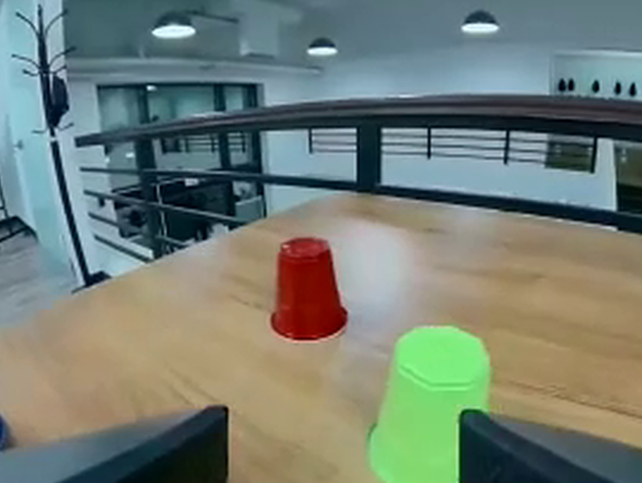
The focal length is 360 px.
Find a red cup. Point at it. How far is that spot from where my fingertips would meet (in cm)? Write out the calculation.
Where the fingertips would meet: pixel (316, 412), depth ≈ 10.7 cm
Red cup: pixel (307, 310), depth ≈ 30.3 cm
Ahead = object depth - fingertip depth = 30.3 - 10.7 = 19.6 cm
Right of the fingertips ≈ -2.0 cm
Down from the fingertips ≈ 0.5 cm
Distance = sqrt(ahead^2 + right^2 + down^2) = sqrt(19.6^2 + (-2.0)^2 + 0.5^2) = 19.7 cm
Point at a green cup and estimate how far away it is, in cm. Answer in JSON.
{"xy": [441, 367], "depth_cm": 16.2}
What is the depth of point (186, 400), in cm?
23.9
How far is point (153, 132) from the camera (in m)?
1.51
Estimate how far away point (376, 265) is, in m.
0.46
